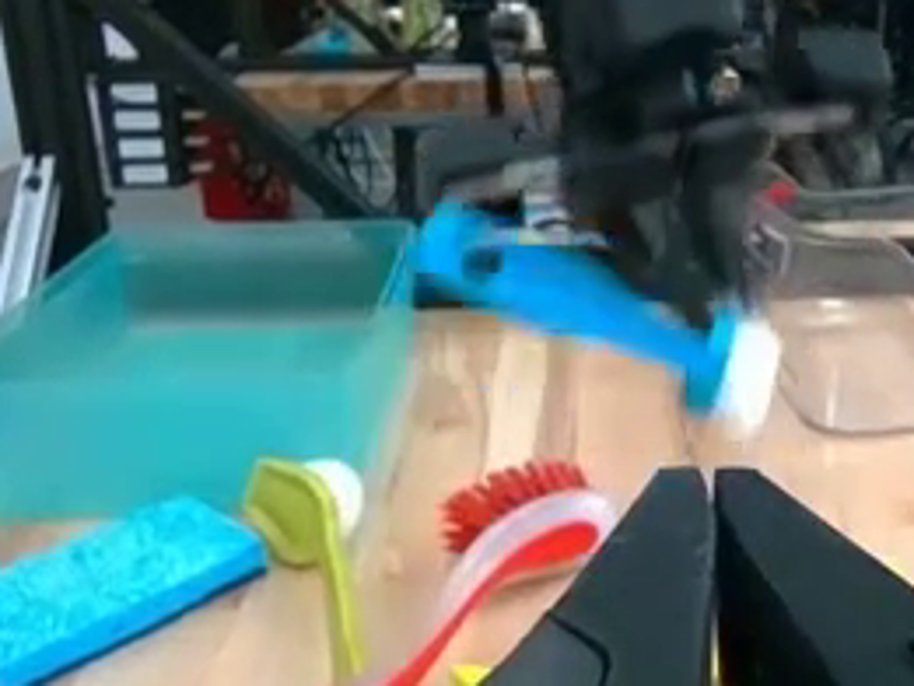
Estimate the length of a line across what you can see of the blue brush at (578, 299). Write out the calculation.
Actual size ~ 14.3 cm
Edges: (422, 228), (772, 387)
Size in the image = sqrt((772 - 422)**2 + (387 - 228)**2) = 384 px
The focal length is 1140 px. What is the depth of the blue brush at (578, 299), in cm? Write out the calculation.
Distance from the camera = focal length * actual size / size in the image = 1140 * 14.3 / 384 = 42.5 cm
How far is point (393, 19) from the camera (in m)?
1.882
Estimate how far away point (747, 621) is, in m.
0.087
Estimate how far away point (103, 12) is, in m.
0.697
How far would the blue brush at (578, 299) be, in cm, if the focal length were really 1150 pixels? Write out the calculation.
Distance from the camera = focal length * actual size / size in the image = 1150 * 14.3 / 384 = 42.8 cm
